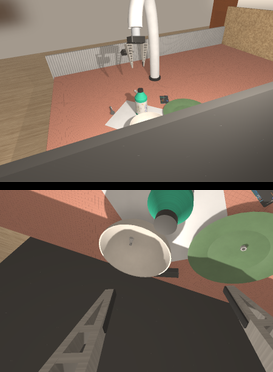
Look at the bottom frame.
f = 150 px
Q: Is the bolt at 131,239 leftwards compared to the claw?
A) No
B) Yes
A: B) Yes
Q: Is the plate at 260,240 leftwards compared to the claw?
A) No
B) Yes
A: A) No
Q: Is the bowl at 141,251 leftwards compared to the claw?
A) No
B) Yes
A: B) Yes
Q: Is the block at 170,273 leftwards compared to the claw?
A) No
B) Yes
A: A) No
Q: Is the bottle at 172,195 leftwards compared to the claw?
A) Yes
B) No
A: B) No
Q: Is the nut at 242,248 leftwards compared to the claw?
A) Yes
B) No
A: B) No
